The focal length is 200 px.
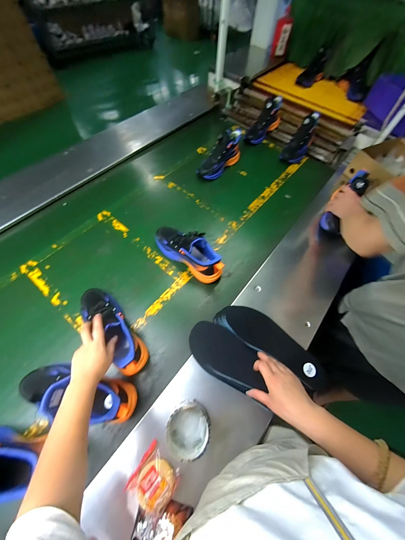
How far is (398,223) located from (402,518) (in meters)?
0.449

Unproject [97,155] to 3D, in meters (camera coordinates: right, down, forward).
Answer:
(-0.528, -0.580, 1.017)

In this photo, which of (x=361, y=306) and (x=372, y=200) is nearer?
(x=372, y=200)

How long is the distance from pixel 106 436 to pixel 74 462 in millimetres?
240

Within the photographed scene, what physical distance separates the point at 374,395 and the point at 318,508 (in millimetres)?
858

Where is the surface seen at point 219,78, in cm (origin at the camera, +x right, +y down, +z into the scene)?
(10.5, -121.4, 127.5)

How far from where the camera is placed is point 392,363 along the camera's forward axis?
0.541 metres

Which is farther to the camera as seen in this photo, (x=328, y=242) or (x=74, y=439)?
(x=328, y=242)

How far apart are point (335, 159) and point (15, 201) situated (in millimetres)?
1609

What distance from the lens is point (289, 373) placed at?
38.6 centimetres

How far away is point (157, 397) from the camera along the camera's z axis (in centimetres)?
50.5

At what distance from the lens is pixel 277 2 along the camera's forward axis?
1.382m

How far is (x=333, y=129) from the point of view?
121.1 cm

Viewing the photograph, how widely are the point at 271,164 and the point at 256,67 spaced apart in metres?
1.276

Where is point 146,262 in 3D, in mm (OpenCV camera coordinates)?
(-194, -28, 700)

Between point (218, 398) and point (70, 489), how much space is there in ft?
1.119

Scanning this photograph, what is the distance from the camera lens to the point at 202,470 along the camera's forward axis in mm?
453

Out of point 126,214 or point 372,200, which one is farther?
point 126,214

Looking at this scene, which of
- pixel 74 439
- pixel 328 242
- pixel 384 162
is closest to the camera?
pixel 74 439

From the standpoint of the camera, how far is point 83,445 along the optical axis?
0.962ft

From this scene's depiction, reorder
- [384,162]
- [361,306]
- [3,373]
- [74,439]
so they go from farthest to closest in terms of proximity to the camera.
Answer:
[384,162], [361,306], [3,373], [74,439]

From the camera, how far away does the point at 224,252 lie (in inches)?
29.11

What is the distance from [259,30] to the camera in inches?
60.65
